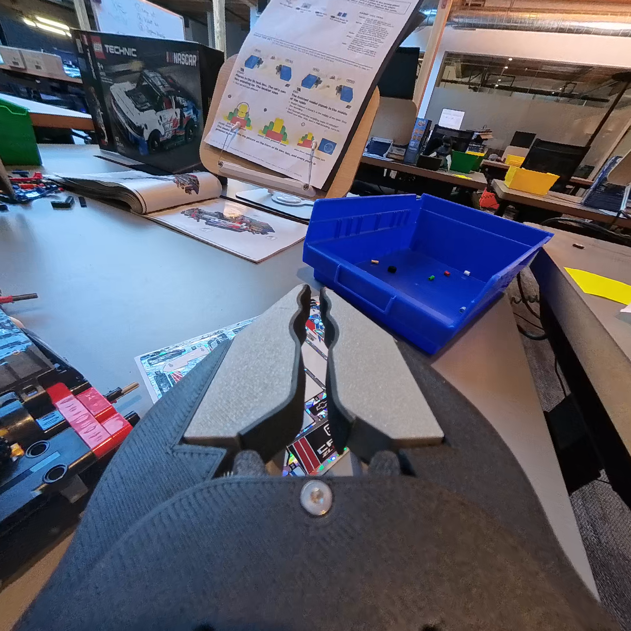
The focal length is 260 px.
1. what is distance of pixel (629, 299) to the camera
About 26.8 cm.
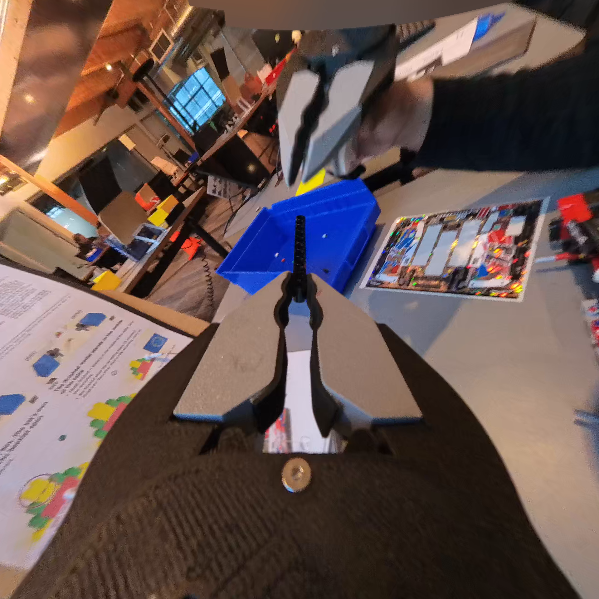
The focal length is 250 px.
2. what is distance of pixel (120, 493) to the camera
About 5.0 cm.
